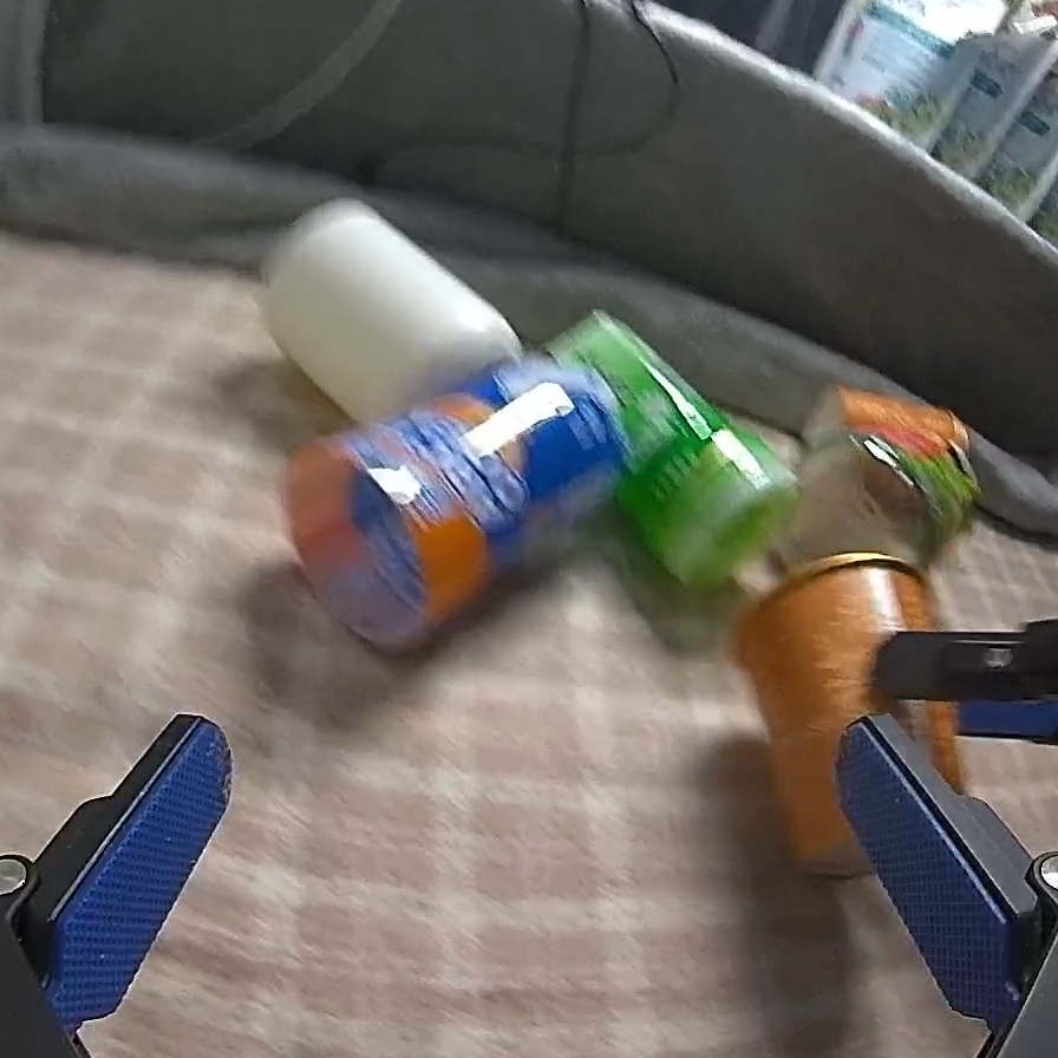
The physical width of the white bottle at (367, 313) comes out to seven centimetres.
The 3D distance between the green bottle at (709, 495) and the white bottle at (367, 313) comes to fourteen centimetres.
